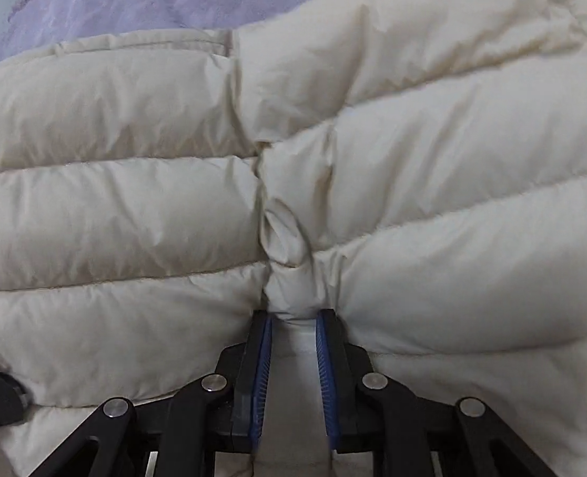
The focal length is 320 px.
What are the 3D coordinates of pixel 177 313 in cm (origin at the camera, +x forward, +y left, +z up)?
(10.5, 4.0, -2.6)

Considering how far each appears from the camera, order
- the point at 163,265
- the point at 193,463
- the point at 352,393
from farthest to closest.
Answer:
the point at 163,265
the point at 352,393
the point at 193,463

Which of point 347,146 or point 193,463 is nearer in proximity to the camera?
point 193,463

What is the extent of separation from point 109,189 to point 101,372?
0.216ft

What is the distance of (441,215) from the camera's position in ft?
0.284

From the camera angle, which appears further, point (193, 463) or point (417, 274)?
point (417, 274)

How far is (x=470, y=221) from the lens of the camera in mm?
80

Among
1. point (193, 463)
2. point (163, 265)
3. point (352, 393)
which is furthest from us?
point (163, 265)

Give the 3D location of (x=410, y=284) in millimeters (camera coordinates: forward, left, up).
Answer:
(91, -34, -13)

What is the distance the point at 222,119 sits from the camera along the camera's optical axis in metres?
0.117

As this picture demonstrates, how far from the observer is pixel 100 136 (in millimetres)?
105

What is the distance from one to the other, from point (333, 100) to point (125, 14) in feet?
0.749

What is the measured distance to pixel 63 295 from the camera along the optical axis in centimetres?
9.4

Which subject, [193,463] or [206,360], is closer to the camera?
[193,463]

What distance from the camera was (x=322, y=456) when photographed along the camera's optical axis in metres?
0.100

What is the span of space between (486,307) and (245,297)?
0.081 meters

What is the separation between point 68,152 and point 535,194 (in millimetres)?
158

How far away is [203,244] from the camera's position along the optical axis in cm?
11.0

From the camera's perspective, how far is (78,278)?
98mm

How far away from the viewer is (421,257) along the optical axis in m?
0.087

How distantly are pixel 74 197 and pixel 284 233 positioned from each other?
0.078 m

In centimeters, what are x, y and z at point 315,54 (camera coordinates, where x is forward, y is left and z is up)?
(9.7, -0.7, 6.2)

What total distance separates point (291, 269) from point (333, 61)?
0.074 m
